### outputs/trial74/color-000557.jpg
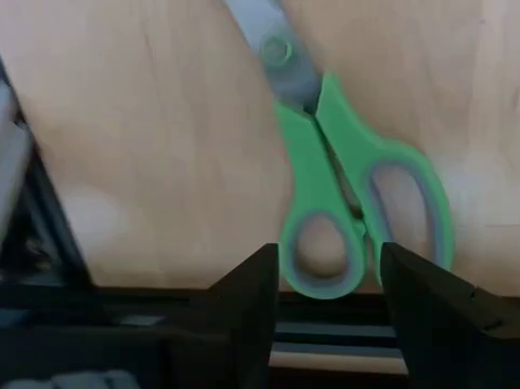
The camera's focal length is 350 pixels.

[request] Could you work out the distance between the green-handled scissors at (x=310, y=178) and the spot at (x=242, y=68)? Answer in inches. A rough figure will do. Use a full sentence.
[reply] Going straight from the green-handled scissors at (x=310, y=178) to the spot at (x=242, y=68) covers 2 inches.
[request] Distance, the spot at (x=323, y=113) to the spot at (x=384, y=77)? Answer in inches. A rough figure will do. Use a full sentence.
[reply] The spot at (x=323, y=113) and the spot at (x=384, y=77) are 1 inch apart.
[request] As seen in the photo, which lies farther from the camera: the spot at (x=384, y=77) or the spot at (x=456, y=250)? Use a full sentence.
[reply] Given the spot at (x=384, y=77) and the spot at (x=456, y=250), the farther one from the lens is the spot at (x=456, y=250).
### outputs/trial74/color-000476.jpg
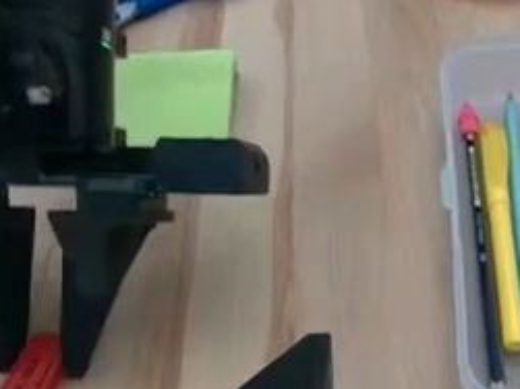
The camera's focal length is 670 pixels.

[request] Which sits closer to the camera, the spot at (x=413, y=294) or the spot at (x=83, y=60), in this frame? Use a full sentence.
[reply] Out of the spot at (x=413, y=294) and the spot at (x=83, y=60), closest to the camera is the spot at (x=83, y=60).
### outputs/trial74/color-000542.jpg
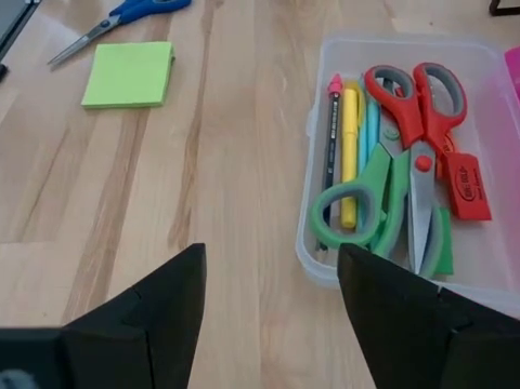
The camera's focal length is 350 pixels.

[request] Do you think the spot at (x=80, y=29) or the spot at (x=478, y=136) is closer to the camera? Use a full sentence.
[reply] Depth-wise, of the spot at (x=80, y=29) and the spot at (x=478, y=136), the nearer is the spot at (x=478, y=136).
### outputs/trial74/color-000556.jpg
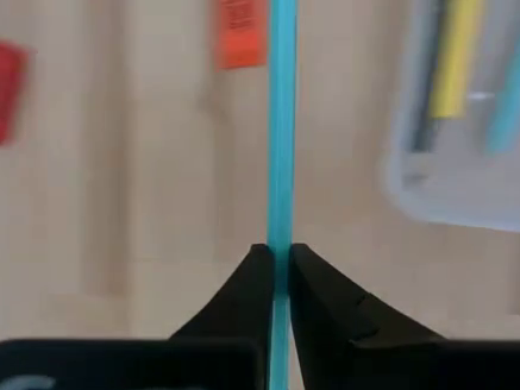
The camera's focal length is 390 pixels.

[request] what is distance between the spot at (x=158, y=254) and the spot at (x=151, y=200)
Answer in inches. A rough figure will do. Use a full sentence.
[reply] The estimated distance from the spot at (x=151, y=200) to the spot at (x=158, y=254) is 1 inch.
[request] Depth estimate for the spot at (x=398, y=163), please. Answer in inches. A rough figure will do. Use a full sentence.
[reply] From the viewpoint of this photo, the spot at (x=398, y=163) is 7 inches away.
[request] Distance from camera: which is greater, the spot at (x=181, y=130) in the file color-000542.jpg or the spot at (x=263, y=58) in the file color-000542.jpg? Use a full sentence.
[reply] When the spot at (x=181, y=130) in the file color-000542.jpg and the spot at (x=263, y=58) in the file color-000542.jpg are compared by camera distance, the farther is the spot at (x=263, y=58) in the file color-000542.jpg.
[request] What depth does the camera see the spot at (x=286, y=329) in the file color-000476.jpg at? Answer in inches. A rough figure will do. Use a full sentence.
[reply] The spot at (x=286, y=329) in the file color-000476.jpg lies at roughly 12 inches from the camera.
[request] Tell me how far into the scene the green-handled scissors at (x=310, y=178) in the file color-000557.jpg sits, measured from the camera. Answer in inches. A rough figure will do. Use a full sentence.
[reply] The camera is separated from the green-handled scissors at (x=310, y=178) in the file color-000557.jpg by 5 inches.
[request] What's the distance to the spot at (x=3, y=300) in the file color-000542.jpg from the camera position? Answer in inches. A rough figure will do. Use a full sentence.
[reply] The distance from the camera to the spot at (x=3, y=300) in the file color-000542.jpg is 8 inches.
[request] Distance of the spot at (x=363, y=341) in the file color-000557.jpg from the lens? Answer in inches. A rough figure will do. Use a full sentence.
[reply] The spot at (x=363, y=341) in the file color-000557.jpg lies at roughly 6 inches from the camera.
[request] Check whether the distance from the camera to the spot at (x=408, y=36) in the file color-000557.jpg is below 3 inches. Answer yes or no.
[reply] no
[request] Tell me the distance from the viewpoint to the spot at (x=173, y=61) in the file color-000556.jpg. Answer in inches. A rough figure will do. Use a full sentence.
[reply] Seen from the camera, the spot at (x=173, y=61) in the file color-000556.jpg lies at a depth of 7 inches.
